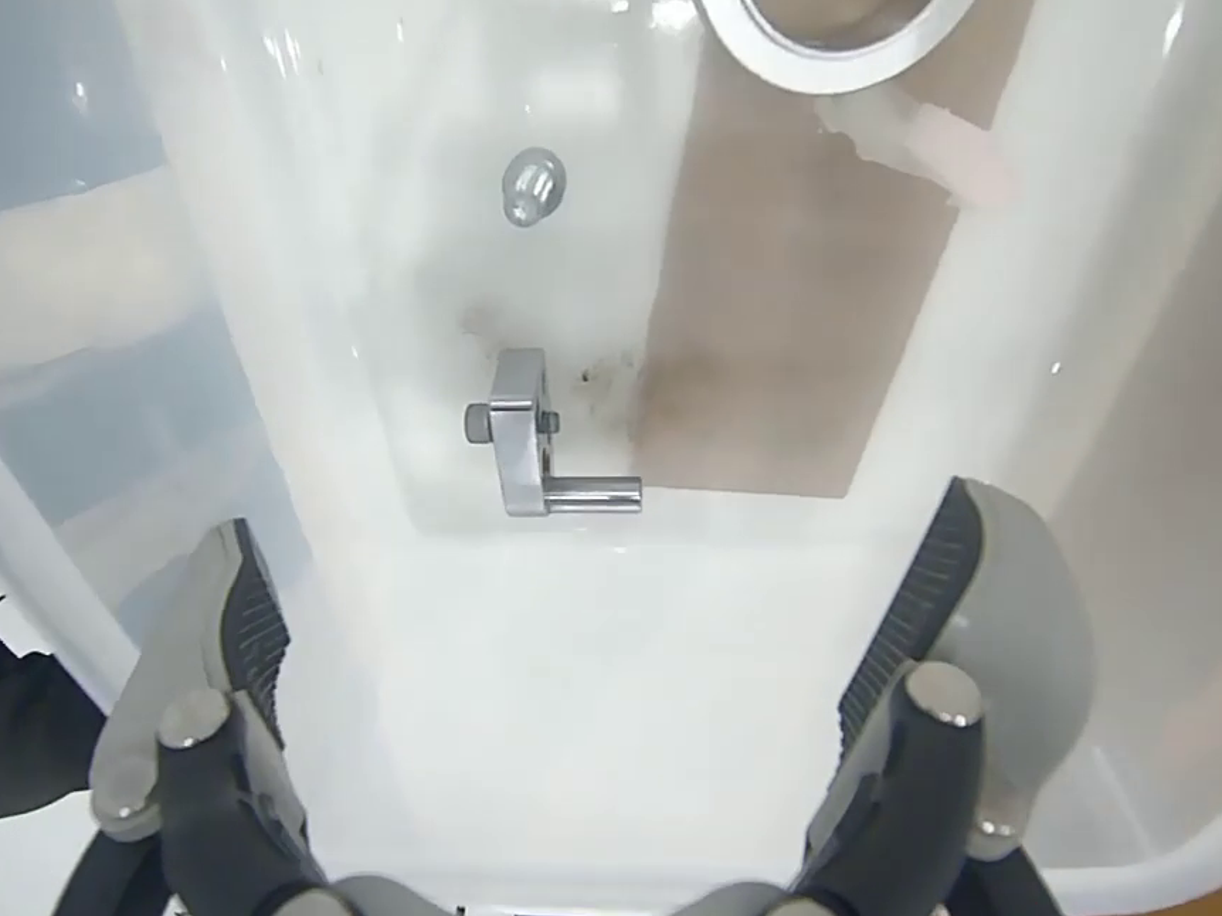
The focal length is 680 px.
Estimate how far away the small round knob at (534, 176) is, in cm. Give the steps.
True span ≈ 1.5 cm
Opposite edges: (534, 148), (534, 224)
Apparent span = 224 - 148 = 76 px
Depth = focal length · true span / apparent span = 680 · 1.5 / 76 = 13.4 cm
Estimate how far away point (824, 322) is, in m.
0.160
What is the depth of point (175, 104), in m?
0.128
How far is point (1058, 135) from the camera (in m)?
0.133
